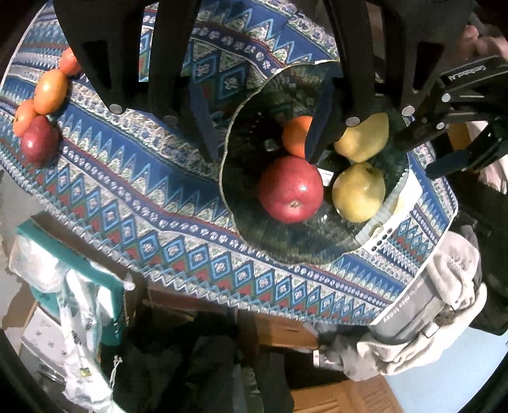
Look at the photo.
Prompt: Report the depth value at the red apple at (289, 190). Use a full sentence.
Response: The red apple at (289, 190) is at a depth of 18 cm.

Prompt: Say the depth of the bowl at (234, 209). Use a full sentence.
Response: The bowl at (234, 209) is at a depth of 19 cm.

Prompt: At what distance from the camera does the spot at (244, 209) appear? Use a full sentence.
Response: The camera sees the spot at (244, 209) at a depth of 20 cm.

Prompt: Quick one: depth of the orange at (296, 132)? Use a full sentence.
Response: From the viewpoint of this photo, the orange at (296, 132) is 18 cm away.

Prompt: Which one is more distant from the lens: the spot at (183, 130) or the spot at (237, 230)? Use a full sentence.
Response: Between the spot at (183, 130) and the spot at (237, 230), the object deeper in the scene is the spot at (237, 230).

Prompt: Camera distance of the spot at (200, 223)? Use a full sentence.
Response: The distance from the camera to the spot at (200, 223) is 23 cm.

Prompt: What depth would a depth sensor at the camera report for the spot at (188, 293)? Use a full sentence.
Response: The spot at (188, 293) has a depth from the camera of 26 cm.

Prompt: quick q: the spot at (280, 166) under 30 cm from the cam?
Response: yes

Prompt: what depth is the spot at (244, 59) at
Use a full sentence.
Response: Along the camera's viewing axis, the spot at (244, 59) is 15 cm out.

